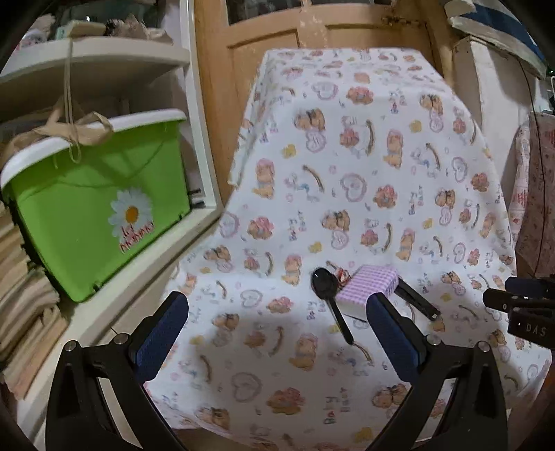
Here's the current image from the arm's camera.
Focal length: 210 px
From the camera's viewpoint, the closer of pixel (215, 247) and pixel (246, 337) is pixel (246, 337).
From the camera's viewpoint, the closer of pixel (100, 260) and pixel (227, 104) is pixel (100, 260).
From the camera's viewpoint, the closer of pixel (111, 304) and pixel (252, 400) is pixel (252, 400).
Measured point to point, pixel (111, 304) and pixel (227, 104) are 0.63 meters apart.
